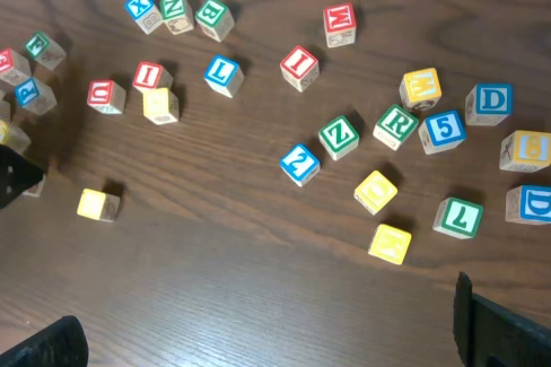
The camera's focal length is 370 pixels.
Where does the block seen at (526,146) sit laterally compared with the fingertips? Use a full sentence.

The lateral move that lines the hand up with the block seen at (526,146) is 241 mm to the right.

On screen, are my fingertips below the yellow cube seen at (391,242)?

Yes.

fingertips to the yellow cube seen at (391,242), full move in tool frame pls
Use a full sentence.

The hand-frame displacement from the fingertips to the yellow cube seen at (391,242) is 122 mm to the right, 104 mm down and 223 mm forward.

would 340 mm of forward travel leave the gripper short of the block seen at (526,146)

No

